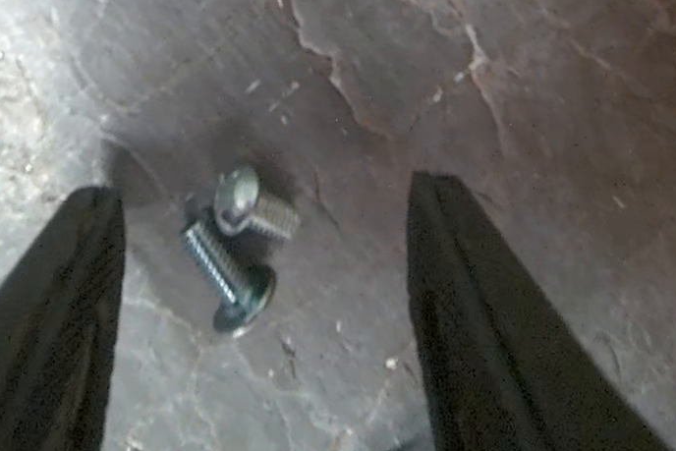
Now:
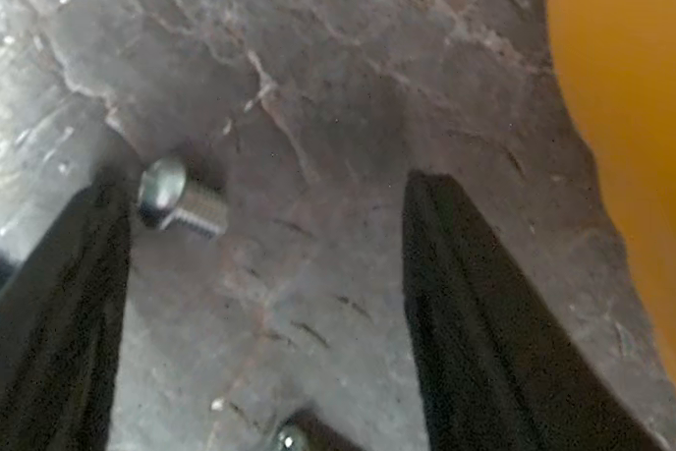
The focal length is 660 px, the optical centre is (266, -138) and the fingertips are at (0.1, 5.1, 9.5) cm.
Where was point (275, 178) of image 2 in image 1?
[474, 148]
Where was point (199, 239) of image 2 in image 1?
[393, 200]
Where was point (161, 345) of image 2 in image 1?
[348, 299]
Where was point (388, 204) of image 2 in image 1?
[572, 183]
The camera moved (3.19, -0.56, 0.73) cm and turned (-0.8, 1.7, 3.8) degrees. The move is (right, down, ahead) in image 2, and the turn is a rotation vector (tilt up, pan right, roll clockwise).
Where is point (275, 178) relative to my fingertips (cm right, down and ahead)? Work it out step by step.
Match in image 1: (474, 148)
Lens distortion: small
Without the rotation = (474, 148) rotated by (0.8, -1.7, -3.8) degrees = (469, 121)
Parallax in x = 469 - 275 = 194 px
Pixels from centre = 469 - 266 = 203 px
Depth = (focal length * move right - pixels from centre * move ahead) / parallax = (660 * 3.19 - 203 * 0.73) / 194 = (2105.4 - 148.19) / 194 = 1957.21 / 194 = 10.1 cm
Right of the camera: about 0.1 cm
Down from the camera: about 4.5 cm
From the fingertips = (right, down, depth) - fingertips = (0.1, 4.5, 10.1) - (0.1, 5.1, 9.5) = (0.0, -0.6, 0.6) cm
If I closed now, would that point be between the fingertips? maybe
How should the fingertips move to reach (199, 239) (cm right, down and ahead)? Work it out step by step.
Match in image 1: (393, 200)
Lens distortion: small
Without the rotation = (393, 200) rotated by (0.8, -1.7, -3.8) degrees = (393, 178)
Parallax in x = 393 - 199 = 194 px
Pixels from centre = 393 - 266 = 127 px
Depth = (focal length * move right - pixels from centre * move ahead) / parallax = (660 * 3.19 - 127 * 0.73) / 194 = (2105.4 - 92.71) / 194 = 2012.69 / 194 = 10.4 cm
Right of the camera: about -1.1 cm
Down from the camera: about 5.5 cm
From the fingertips = (right, down, depth) - fingertips = (-1.1, 5.5, 10.4) - (0.1, 5.1, 9.5) = (-1.2, 0.4, 0.9) cm
If I closed now, would that point be between the fingertips? maybe
